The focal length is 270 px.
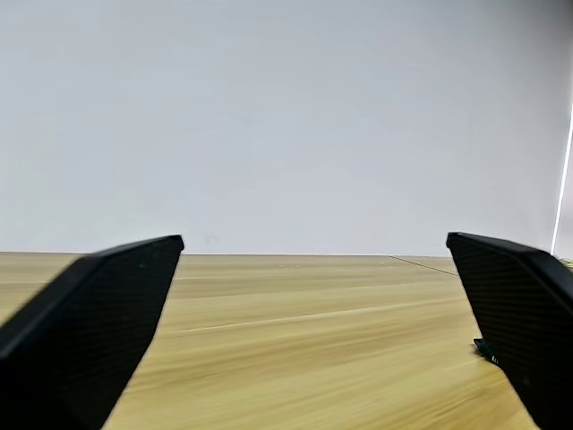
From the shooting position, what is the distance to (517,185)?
1.069 meters

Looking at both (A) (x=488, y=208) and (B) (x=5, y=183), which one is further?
(A) (x=488, y=208)

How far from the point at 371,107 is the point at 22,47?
75.8cm

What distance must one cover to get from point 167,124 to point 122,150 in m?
0.103

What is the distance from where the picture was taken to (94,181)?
53.4cm

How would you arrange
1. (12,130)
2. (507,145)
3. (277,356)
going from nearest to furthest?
(277,356), (12,130), (507,145)

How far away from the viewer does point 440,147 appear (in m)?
0.886

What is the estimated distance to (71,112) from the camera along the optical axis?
504 mm

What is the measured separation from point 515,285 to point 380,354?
0.923ft

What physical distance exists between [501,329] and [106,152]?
0.650 m

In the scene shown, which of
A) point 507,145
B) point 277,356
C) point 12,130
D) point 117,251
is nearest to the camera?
point 117,251

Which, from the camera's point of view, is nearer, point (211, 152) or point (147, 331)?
point (147, 331)

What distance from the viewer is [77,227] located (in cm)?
53.7

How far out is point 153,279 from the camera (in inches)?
3.03

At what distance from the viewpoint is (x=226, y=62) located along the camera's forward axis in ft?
1.948

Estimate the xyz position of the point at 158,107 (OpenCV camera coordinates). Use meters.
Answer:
(-0.272, -0.247, 0.548)

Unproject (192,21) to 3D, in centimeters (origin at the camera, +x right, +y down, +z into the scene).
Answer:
(-20.3, -42.3, 54.9)

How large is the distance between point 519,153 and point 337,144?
0.810 m

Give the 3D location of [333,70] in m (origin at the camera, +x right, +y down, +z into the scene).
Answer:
(0.104, -0.410, 0.700)

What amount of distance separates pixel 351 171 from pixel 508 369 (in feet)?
2.444

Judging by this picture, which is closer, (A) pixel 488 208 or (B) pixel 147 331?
(B) pixel 147 331

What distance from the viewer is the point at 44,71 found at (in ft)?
1.576

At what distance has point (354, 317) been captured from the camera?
40.2cm
